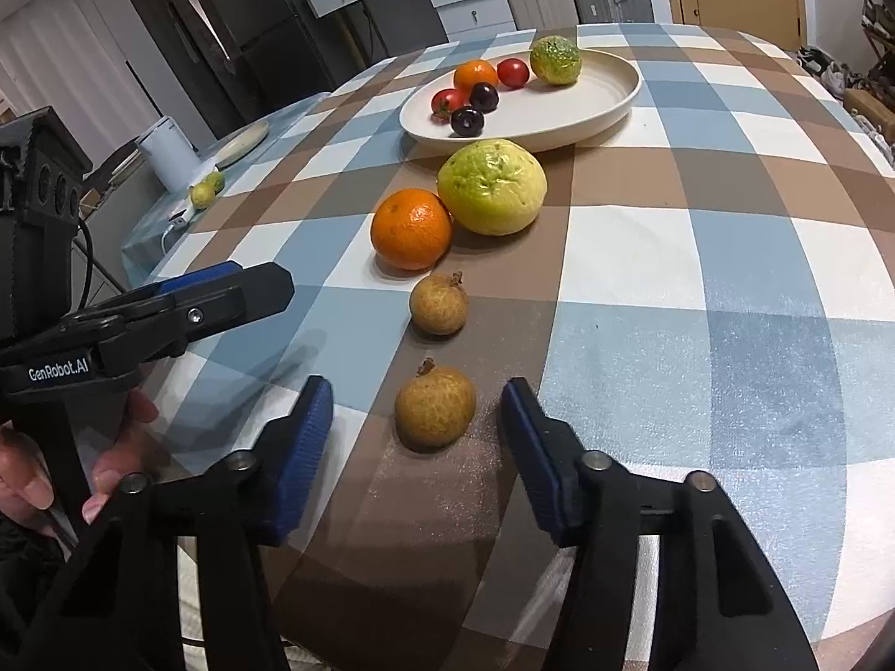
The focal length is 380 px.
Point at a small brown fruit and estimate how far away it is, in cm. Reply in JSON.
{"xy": [435, 406], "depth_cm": 11.8}
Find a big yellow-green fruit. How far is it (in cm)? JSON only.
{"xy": [492, 187], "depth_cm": 16.2}
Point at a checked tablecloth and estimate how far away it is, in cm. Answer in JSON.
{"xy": [678, 299], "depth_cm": 13.0}
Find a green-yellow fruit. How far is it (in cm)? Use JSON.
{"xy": [555, 60], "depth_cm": 25.8}
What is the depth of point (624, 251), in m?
0.156
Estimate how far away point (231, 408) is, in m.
0.183
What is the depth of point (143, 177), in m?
1.035
